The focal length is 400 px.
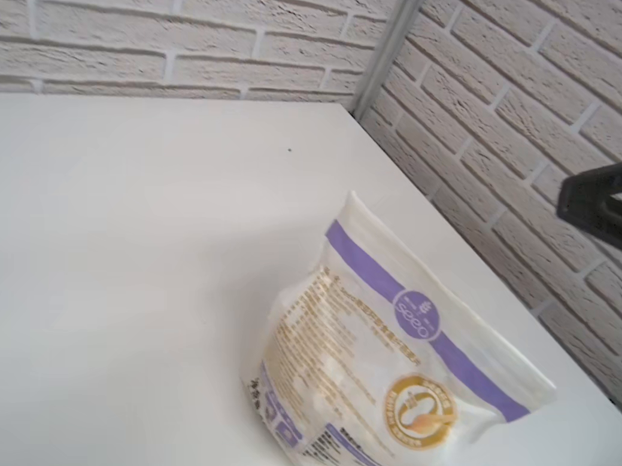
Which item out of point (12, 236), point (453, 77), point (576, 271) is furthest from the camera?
point (453, 77)

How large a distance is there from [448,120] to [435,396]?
1.973 feet

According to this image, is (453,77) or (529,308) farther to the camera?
(453,77)

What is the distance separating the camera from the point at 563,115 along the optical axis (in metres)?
0.603

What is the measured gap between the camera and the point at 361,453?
252mm

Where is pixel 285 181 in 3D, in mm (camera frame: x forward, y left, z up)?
(562, 37, 65)

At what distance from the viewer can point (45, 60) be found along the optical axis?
48.8 cm

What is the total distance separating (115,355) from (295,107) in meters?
0.490

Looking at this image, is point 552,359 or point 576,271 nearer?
point 552,359

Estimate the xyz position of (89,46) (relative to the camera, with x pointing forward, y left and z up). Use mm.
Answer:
(510, 283, 220)

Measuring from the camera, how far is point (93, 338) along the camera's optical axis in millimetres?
321

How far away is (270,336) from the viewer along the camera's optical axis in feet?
0.977

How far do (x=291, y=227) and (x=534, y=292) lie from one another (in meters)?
0.417

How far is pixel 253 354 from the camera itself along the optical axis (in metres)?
0.337

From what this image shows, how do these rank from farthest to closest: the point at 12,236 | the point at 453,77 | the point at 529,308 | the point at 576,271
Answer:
1. the point at 453,77
2. the point at 529,308
3. the point at 576,271
4. the point at 12,236

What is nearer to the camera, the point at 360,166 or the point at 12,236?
the point at 12,236

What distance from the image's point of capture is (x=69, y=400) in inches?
11.25

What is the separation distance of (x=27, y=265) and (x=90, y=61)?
11.83 inches

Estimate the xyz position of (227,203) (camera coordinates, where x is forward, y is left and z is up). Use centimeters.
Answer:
(49.0, 10.3, 3.2)

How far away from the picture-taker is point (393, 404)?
240mm

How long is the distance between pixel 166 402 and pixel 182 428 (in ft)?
0.078

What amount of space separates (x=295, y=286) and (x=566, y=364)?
45.8 centimetres

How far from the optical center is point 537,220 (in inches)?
25.33
